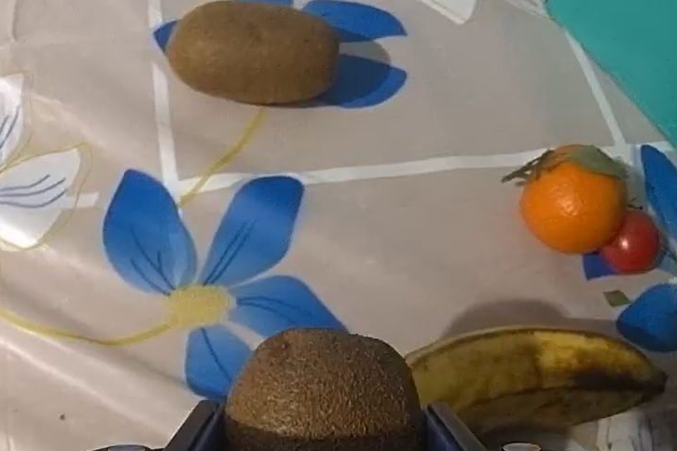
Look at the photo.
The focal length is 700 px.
nearest to cam (the banana located at (517, 374)|the kiwi located at (263, 54))	The banana
the kiwi located at (263, 54) length estimate	7 cm
